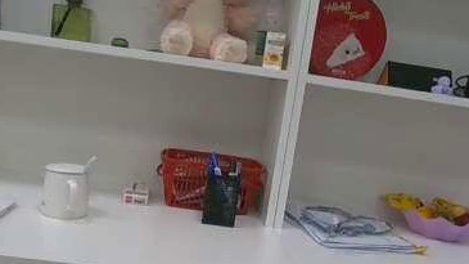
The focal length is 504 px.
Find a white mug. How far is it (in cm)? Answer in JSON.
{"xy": [64, 189], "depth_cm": 96.6}
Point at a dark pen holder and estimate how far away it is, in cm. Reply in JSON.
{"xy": [221, 197], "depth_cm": 107.8}
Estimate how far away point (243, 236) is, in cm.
104.0
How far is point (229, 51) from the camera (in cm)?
109.7
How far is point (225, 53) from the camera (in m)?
1.098
